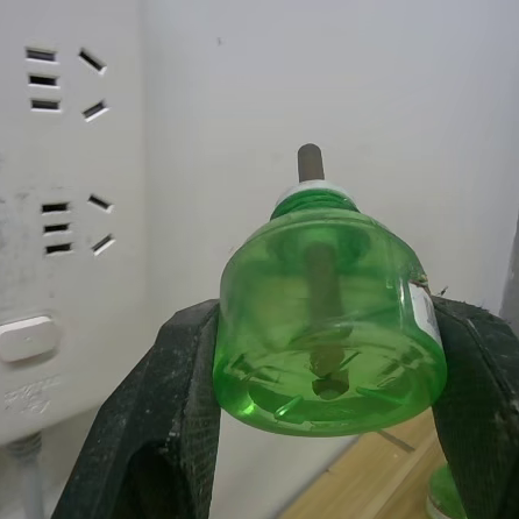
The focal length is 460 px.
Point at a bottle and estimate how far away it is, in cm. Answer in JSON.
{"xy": [328, 343], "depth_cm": 7.2}
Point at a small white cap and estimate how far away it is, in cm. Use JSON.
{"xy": [311, 185], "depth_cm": 10.3}
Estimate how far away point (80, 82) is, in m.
0.141
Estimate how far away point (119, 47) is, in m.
0.147
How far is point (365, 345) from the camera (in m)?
0.073
